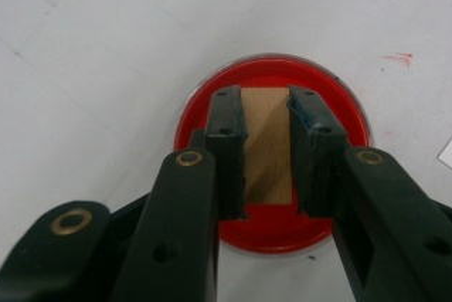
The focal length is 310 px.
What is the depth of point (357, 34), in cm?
13.3
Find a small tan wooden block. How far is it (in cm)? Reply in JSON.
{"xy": [268, 186], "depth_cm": 9.5}
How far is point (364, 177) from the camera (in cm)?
6.7
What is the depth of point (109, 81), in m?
0.144
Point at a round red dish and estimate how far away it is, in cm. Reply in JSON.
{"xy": [278, 230], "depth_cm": 11.8}
